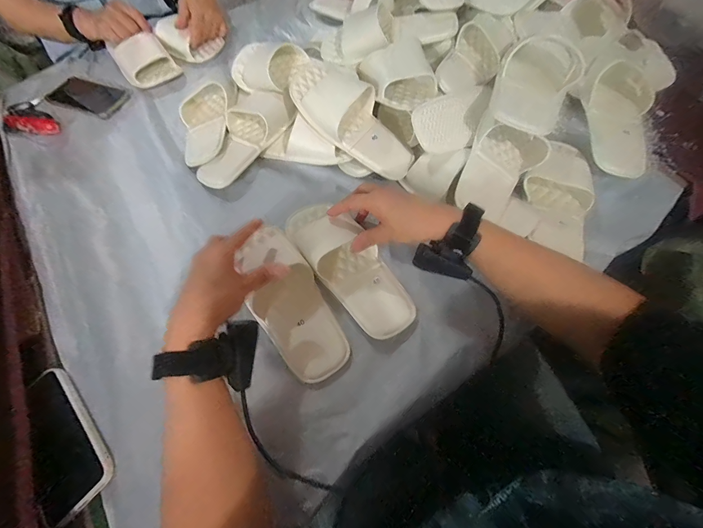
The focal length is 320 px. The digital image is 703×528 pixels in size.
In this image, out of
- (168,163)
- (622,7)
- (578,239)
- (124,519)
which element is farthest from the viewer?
(622,7)

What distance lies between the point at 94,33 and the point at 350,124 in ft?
1.995

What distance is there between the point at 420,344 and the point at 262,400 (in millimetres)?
205

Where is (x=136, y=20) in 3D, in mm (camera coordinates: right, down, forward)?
(-440, -498, 648)

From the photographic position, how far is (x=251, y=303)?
1.373ft

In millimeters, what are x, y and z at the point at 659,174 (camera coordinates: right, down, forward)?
(494, -143, 508)

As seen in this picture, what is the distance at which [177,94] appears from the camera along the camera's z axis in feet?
2.056

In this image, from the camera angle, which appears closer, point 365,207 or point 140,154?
point 365,207

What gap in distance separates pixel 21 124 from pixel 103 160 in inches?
6.77

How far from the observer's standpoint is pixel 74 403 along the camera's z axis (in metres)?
0.381

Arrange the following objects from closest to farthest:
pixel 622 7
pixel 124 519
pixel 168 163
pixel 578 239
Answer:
pixel 124 519, pixel 578 239, pixel 168 163, pixel 622 7

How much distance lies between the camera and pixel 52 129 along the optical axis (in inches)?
23.48

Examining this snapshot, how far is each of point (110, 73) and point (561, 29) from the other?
0.910 m

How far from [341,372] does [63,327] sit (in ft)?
1.263

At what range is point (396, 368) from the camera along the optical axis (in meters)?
0.391

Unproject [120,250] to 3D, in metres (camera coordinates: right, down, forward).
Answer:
(-0.355, -0.021, 0.487)

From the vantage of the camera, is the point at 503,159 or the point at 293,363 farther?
the point at 503,159

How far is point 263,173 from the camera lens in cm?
52.8

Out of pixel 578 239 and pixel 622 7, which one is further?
pixel 622 7

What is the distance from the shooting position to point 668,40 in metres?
0.738

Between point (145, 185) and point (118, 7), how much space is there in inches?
15.72

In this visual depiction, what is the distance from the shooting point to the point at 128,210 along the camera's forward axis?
519mm

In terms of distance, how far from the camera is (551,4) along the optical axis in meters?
0.680
